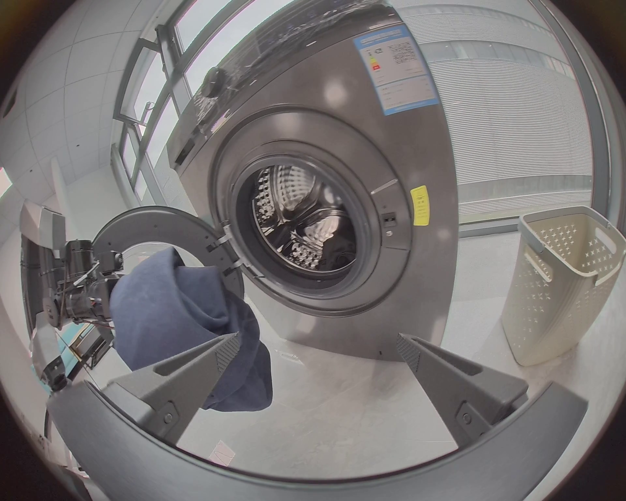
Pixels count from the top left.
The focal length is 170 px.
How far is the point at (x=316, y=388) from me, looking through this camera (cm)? Roughly 45.5 centimeters from the viewpoint.
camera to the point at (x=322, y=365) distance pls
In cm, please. Approximately 52.7 centimeters.
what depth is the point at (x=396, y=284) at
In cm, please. About 28.2 centimeters.
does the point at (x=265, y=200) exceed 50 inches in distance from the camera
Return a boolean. false
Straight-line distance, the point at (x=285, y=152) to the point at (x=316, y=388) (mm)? 641 millimeters or so.
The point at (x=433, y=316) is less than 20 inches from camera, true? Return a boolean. true
